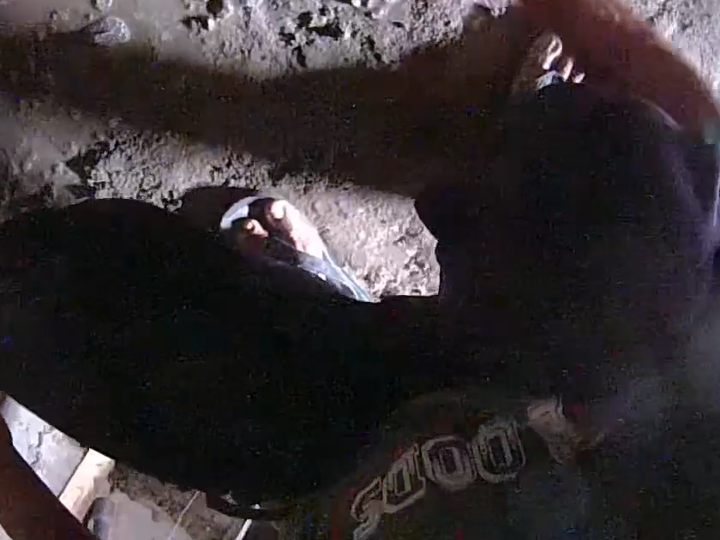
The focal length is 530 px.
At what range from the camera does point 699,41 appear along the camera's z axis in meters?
0.540

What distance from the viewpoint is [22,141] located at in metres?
0.544

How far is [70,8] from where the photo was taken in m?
0.446

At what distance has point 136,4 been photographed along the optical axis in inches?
18.14

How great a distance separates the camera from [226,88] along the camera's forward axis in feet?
1.764

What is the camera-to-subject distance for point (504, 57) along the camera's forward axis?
52.9cm

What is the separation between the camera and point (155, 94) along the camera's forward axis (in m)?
0.530

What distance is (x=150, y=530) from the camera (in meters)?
1.010
